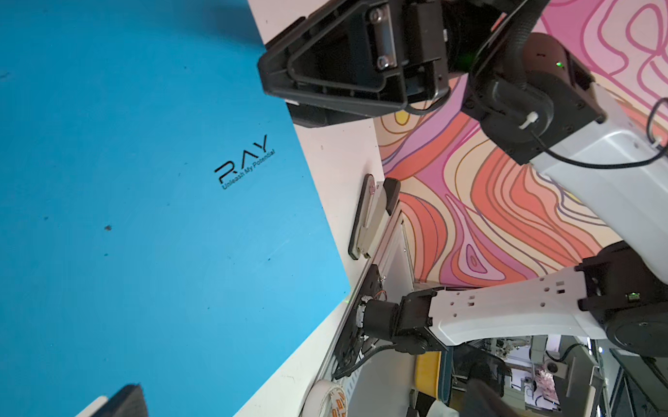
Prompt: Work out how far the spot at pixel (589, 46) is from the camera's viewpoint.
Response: 53.4 cm

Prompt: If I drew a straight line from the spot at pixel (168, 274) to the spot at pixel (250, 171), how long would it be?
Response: 6.9 cm

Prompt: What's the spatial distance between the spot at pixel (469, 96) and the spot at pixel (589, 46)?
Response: 40.5 cm

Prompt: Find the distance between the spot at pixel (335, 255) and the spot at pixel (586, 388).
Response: 81.3 cm

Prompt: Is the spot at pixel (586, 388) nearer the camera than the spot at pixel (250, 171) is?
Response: No

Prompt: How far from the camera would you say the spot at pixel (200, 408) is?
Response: 18.1 cm

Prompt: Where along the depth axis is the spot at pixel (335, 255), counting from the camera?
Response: 24.7 cm

